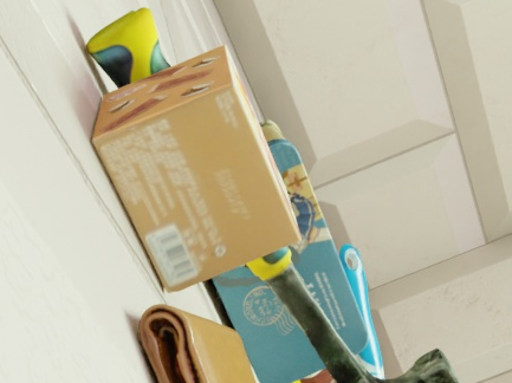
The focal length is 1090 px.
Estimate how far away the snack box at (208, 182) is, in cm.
58.6
